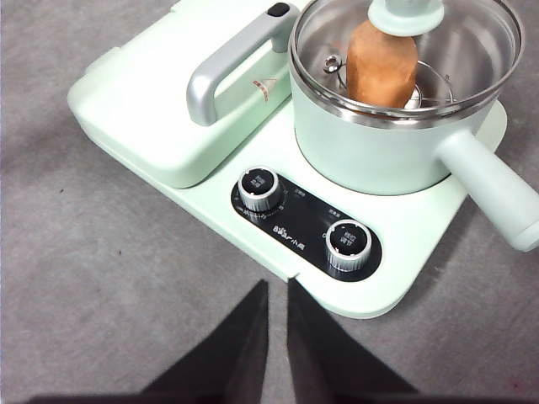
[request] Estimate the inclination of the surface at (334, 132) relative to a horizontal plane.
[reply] Approx. 90°
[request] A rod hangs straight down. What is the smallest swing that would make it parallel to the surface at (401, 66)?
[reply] Approx. 52°
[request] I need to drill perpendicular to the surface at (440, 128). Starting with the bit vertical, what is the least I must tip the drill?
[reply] Approx. 83°
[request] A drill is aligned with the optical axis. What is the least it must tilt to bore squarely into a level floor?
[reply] Approx. 32°
